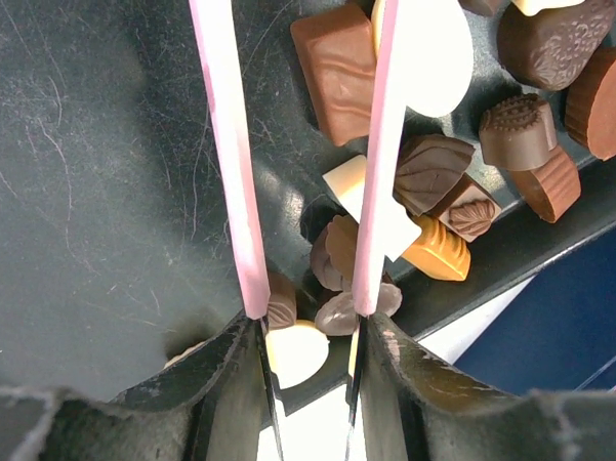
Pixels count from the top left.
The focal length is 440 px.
Operator: Forward distance along the tool axis, fingertips to the dark tray @ x=55, y=270, in millimetres?
Robot: 15
